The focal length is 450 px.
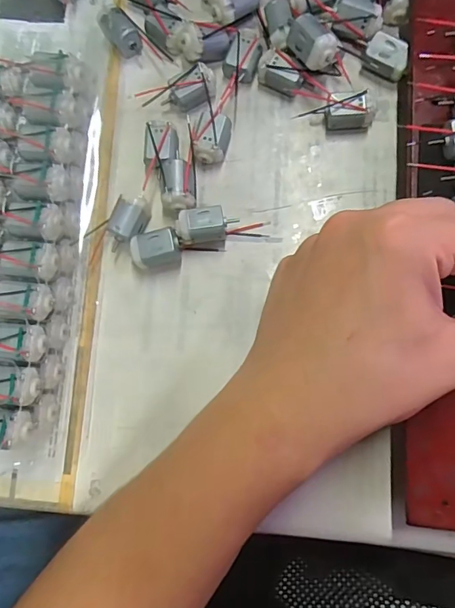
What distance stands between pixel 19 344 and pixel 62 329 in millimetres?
29

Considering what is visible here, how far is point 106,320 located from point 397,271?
0.170 metres

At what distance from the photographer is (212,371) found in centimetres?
25.0

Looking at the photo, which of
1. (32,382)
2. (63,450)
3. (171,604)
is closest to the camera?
(171,604)

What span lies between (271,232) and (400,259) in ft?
0.373

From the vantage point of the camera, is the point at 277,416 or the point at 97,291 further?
the point at 97,291

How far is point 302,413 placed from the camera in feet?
0.538

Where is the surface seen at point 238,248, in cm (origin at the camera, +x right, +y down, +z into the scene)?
(0.7, -3.3, 26.5)

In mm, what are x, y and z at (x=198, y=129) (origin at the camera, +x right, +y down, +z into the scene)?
(-17, -101, 260)

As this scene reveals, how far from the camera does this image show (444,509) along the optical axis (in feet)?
0.685

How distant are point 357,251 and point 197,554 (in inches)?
5.27

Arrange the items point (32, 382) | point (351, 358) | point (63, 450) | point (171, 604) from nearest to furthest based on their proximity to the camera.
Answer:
point (351, 358)
point (171, 604)
point (32, 382)
point (63, 450)

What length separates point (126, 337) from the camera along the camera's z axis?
25.9 cm

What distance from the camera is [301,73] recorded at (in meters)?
0.262

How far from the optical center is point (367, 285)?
0.160 metres

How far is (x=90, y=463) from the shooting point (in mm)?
250

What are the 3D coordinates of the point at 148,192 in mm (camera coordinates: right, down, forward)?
(-47, -66, 268)

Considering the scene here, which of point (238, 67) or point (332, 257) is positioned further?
point (238, 67)

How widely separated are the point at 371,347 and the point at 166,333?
5.13 inches

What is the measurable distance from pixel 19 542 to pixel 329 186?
1.244ft

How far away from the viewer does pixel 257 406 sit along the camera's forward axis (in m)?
0.173

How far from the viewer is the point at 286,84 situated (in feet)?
0.871

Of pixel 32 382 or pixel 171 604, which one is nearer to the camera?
pixel 171 604
